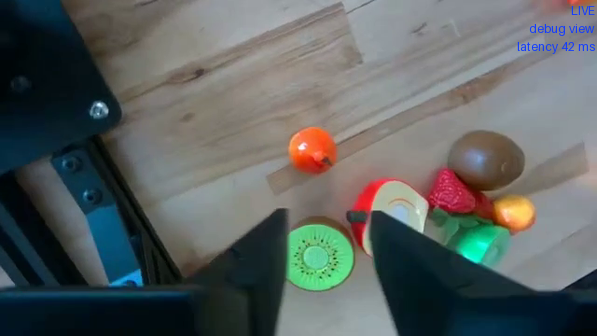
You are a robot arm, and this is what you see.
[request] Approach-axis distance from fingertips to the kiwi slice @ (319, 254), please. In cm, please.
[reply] 6.8
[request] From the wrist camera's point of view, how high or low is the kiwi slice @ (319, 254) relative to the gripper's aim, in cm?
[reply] down by 6.3
